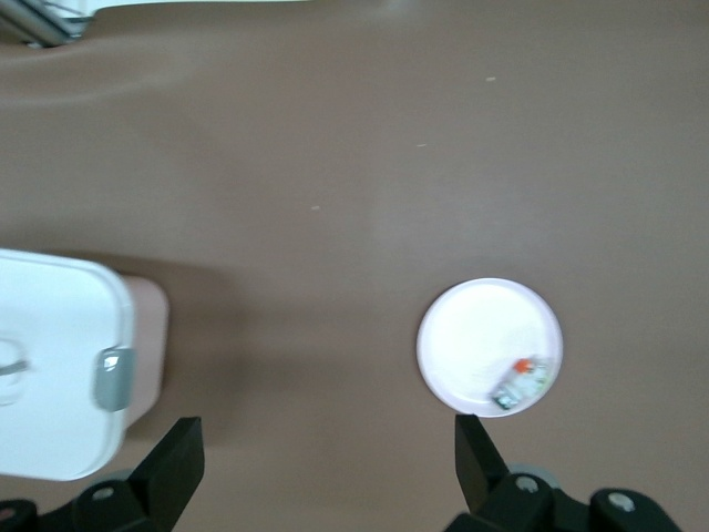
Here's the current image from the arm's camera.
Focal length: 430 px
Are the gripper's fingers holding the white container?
No, the gripper's fingers are not holding the white container.
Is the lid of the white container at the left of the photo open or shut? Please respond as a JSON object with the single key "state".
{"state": "shut"}
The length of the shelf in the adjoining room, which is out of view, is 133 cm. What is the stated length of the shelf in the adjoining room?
133 cm
Is the distance from the camera to the surface at 608,249 smaller than the distance from the camera to the surface at 38,255? True or false?
false
Of the box at 55,376 and the spot at 482,331, which sits deeper in the scene?
the spot at 482,331
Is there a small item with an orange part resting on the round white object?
Yes, there is.
